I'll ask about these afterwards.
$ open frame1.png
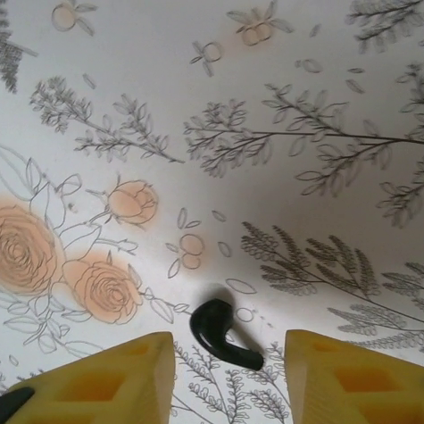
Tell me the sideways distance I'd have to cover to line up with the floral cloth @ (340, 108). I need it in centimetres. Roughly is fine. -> right by 3 cm
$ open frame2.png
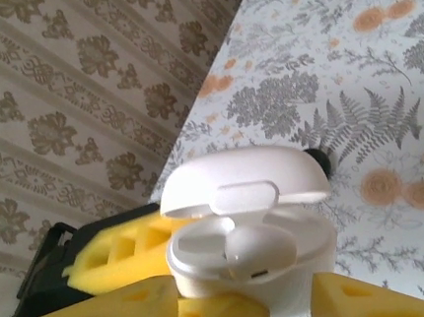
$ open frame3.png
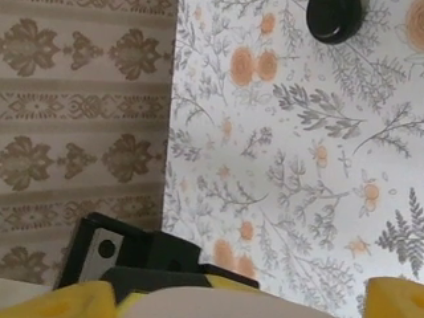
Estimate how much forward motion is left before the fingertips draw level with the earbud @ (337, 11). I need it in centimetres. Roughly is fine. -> 31 cm
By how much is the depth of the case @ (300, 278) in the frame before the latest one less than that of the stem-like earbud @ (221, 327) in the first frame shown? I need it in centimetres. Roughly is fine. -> 3 cm
